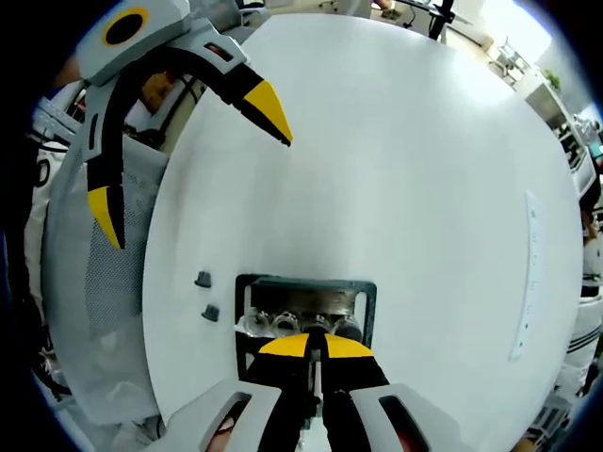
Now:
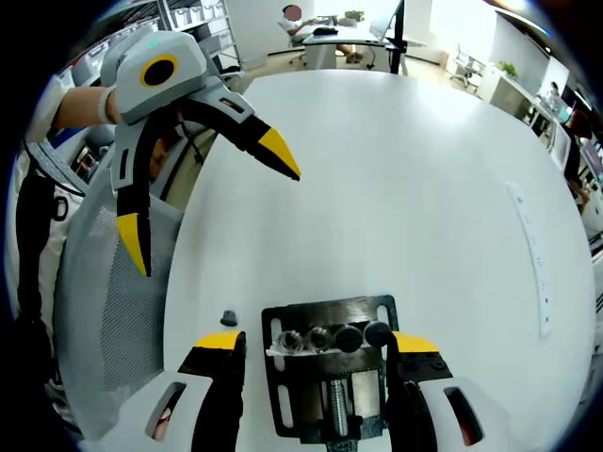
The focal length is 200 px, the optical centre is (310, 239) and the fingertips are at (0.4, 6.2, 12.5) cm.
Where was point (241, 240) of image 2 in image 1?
[224, 196]
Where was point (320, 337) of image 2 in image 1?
[288, 325]
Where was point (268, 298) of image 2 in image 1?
[246, 263]
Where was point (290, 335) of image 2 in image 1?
[258, 318]
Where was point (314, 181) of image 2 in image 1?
[312, 144]
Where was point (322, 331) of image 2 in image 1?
[291, 320]
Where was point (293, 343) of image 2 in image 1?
[261, 324]
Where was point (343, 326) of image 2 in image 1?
[313, 317]
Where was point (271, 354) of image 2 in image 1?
[239, 330]
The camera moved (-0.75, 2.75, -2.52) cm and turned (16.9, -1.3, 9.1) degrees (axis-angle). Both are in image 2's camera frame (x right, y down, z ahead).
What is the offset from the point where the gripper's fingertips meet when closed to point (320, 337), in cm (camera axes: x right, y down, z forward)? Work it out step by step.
Same point in image 1: (288, 325)
Lens distortion: small
With the camera's turn undone = (288, 325) rotated by (-16.9, 1.3, -9.1) degrees = (311, 410)
Disparity in y = 410 - 337 = 73 px
Pixels from centre = 410 - 239 = 171 px
Depth = (focal length * move down - pixels from centre * move ahead) / disparity = (200 * 2.75 - 171 * (-2.52)) / 73 = (550 - (-430.92)) / 73 = 980.92 / 73 = 13.4 cm
Right of the camera ≈ 0.7 cm
Down from the camera ≈ 7.2 cm
From the fingertips = (right, down, depth) - fingertips = (0.7, 7.2, 13.4) - (0.4, 6.2, 12.5) = (0.3, 1.0, 0.9) cm
Is that point where the fingertips would close? maybe
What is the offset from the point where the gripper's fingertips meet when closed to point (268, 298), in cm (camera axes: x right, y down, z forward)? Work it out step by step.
Same point in image 1: (246, 263)
Lens distortion: small
With the camera's turn undone = (246, 263) rotated by (-16.9, 1.3, -9.1) degrees = (255, 337)
Disparity in y = 337 - 298 = 39 px
Pixels from centre = 337 - 239 = 98 px
Depth = (focal length * move down - pixels from centre * move ahead) / disparity = (200 * 2.75 - 98 * (-2.52)) / 39 = (550 - (-246.96)) / 39 = 796.96 / 39 = 20.4 cm
Right of the camera ≈ -4.4 cm
Down from the camera ≈ 6.3 cm
From the fingertips = (right, down, depth) - fingertips = (-4.4, 6.3, 20.4) - (0.4, 6.2, 12.5) = (-4.8, 0.1, 7.9) cm
Is that point where the fingertips would close? no
